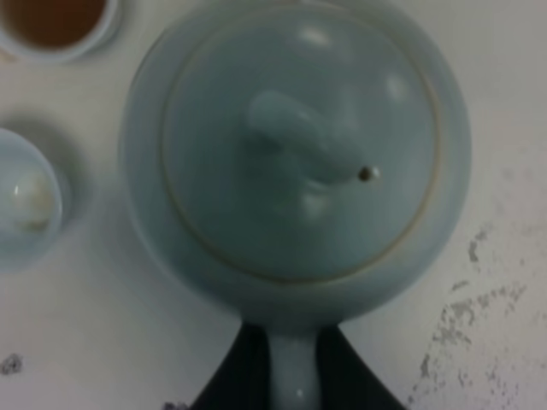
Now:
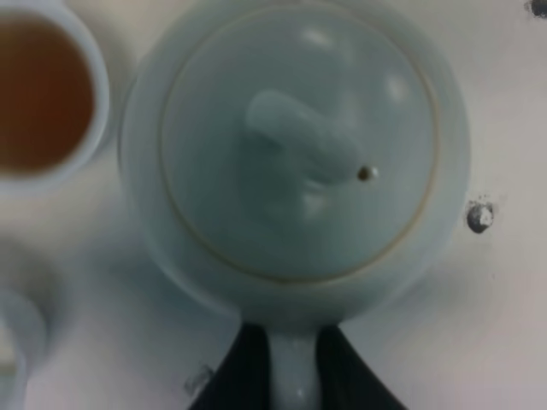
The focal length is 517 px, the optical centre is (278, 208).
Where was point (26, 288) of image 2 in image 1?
[51, 162]
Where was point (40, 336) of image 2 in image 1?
[65, 197]
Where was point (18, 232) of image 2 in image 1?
[44, 116]
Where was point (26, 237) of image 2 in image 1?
[51, 120]
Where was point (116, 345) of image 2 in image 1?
[126, 208]
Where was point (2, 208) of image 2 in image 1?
[31, 97]
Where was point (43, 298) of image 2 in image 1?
[65, 170]
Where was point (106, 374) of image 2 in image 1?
[118, 232]
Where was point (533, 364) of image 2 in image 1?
[457, 210]
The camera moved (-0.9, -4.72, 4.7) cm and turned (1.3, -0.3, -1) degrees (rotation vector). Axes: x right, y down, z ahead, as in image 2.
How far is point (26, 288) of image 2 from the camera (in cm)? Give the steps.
Same point in image 1: (51, 162)
Lens distortion: small
Without the rotation = (51, 162) rotated by (-1.3, 0.3, 1) degrees = (55, 170)
Disparity in y = 170 − 288 = -118 px
Pixels from centre = 170 − 208 = -38 px
Depth = (focal length × move down − pixels from centre × move ahead) / disparity = (517 × (-4.72) − (-38) × 4.7) / (-118) = (-2440.24 − (-178.6)) / (-118) = -2261.64 / (-118) = 19.2 cm
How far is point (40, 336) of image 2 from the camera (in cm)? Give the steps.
Same point in image 1: (65, 197)
Lens distortion: small
Without the rotation = (65, 197) rotated by (-1.3, 0.3, 1) degrees = (68, 205)
Disparity in y = 205 − 336 = -131 px
Pixels from centre = 205 − 208 = -3 px
Depth = (focal length × move down − pixels from centre × move ahead) / disparity = (517 × (-4.72) − (-3) × 4.7) / (-131) = (-2440.24 − (-14.1)) / (-131) = -2426.14 / (-131) = 18.5 cm
